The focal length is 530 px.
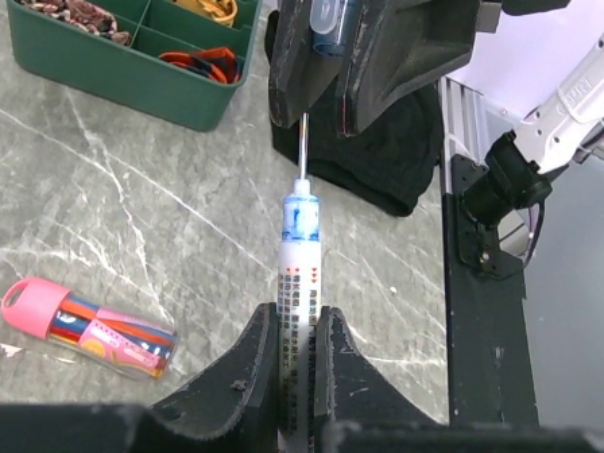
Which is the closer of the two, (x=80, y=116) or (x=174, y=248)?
(x=174, y=248)

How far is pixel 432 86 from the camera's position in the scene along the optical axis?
2.718ft

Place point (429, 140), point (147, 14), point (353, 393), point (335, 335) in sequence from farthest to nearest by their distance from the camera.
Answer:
point (429, 140) > point (147, 14) > point (335, 335) > point (353, 393)

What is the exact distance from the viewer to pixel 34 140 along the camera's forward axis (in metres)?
0.526

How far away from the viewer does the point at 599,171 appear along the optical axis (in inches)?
38.03

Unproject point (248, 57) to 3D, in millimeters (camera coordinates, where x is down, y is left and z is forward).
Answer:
(-186, 58, 596)

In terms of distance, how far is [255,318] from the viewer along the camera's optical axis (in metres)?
0.128

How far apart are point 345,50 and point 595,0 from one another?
840 mm

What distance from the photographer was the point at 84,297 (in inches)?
18.14

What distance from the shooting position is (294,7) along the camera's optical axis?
12.7cm

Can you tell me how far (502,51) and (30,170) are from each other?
72.6 centimetres

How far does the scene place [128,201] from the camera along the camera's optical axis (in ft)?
1.740

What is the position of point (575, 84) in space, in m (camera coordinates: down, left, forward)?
(-0.148, -0.284, 0.541)

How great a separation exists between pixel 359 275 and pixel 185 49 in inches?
12.32

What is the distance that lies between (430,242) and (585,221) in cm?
35.5

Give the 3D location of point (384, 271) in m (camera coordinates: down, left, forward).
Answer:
(0.053, -0.098, 0.616)

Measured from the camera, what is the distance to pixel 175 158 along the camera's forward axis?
1.915 feet

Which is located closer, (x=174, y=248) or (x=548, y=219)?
(x=174, y=248)

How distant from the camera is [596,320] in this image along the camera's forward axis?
728mm

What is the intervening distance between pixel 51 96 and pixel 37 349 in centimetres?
27.5

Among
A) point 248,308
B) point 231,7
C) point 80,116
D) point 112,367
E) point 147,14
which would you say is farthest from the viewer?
point 231,7

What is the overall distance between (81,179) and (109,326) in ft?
0.580

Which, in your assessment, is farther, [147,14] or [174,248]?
[147,14]
